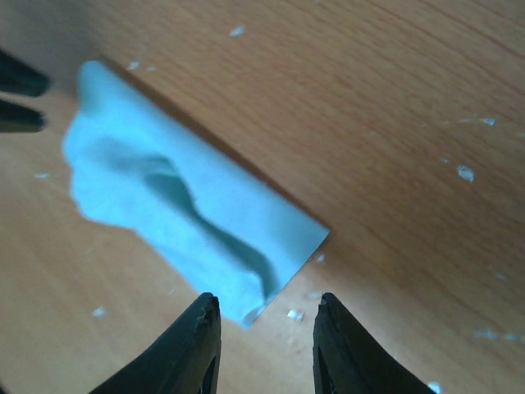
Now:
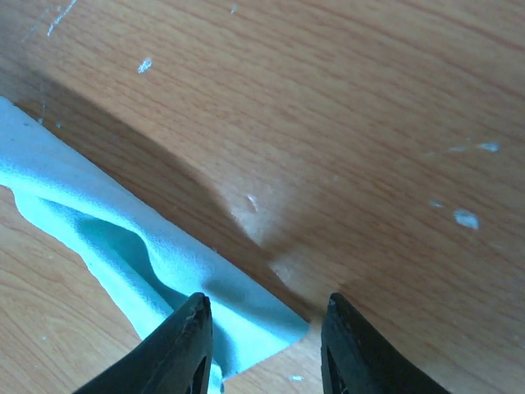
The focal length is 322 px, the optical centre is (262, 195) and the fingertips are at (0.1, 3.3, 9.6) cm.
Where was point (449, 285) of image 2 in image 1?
[446, 224]
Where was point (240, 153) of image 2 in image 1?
[301, 106]
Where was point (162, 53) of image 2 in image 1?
[253, 24]
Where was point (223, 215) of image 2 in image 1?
[277, 154]
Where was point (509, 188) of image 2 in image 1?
[498, 153]
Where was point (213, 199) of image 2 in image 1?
[271, 141]
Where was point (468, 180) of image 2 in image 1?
[471, 144]
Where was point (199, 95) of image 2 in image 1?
[276, 59]
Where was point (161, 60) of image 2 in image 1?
[251, 29]
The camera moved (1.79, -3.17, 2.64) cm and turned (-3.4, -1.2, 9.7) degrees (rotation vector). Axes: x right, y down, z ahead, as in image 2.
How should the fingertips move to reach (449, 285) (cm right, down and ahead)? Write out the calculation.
In image 1: (446, 224)
Lens distortion: small
Corrected for the turn = (446, 224) rotated by (3.4, 1.2, -9.7) degrees = (456, 173)
Parallax in y = 173 - 285 = -112 px
Pixels from centre = 173 - 195 = -22 px
Depth = (focal length × move down - pixels from centre × move ahead) / parallax = (322 × (-3.17) - (-22) × 2.64) / (-112) = (-1020.74 - (-58.08)) / (-112) = -962.66 / (-112) = 8.6 cm
Right of the camera = (x - centre x) × depth / focal length = (449 - 262) × 8.6 / 322 = 5.0 cm
Down from the camera = (y - centre y) × depth / focal length = (285 - 195) × 8.6 / 322 = 2.4 cm
Offset = (right, down, depth) - fingertips = (5.0, 2.4, 8.6) - (0.1, 3.3, 9.6) = (4.9, -0.9, -1.0) cm
Between the fingers? maybe
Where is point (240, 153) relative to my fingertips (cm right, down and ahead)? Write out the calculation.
In image 1: (301, 106)
Lens distortion: small
Corrected for the turn = (301, 106) rotated by (3.4, 1.2, -9.7) degrees = (291, 79)
Parallax in y = 79 - 153 = -74 px
Pixels from centre = 79 - 195 = -116 px
Depth = (focal length × move down - pixels from centre × move ahead) / parallax = (322 × (-3.17) - (-116) × 2.64) / (-74) = (-1020.74 - (-306.24)) / (-74) = -714.5 / (-74) = 9.7 cm
Right of the camera = (x - centre x) × depth / focal length = (240 - 262) × 9.7 / 322 = -0.7 cm
Down from the camera = (y - centre y) × depth / focal length = (153 - 195) × 9.7 / 322 = -1.3 cm
Offset = (right, down, depth) - fingertips = (-0.7, -1.3, 9.7) - (0.1, 3.3, 9.6) = (-0.8, -4.6, 0.1) cm
Between the fingers? no
